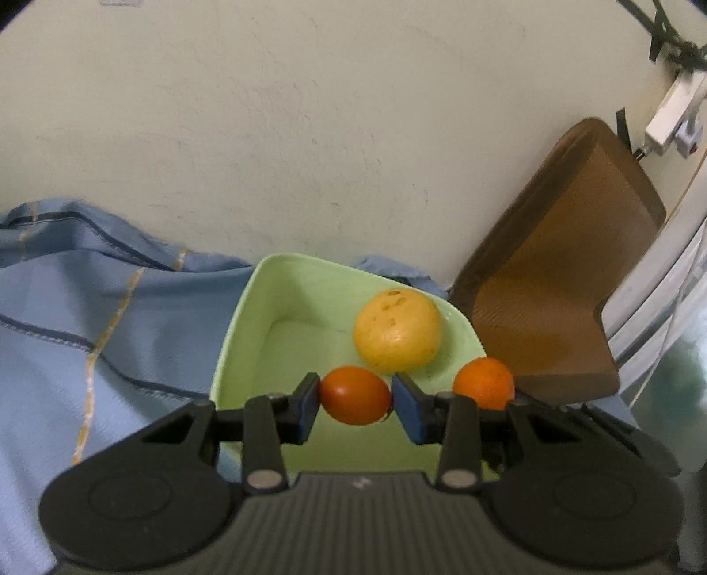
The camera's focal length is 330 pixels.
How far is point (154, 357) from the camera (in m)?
0.179
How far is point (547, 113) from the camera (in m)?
0.219
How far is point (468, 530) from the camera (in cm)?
4.4
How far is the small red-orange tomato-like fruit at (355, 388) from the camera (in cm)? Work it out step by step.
True span ≈ 2.6 cm
Edges: (355, 366), (355, 425)
Span in pixels = 425 − 366 = 59 px
Distance = focal length × true span ÷ span in pixels = 330 × 2.6 ÷ 59 = 14.5 cm
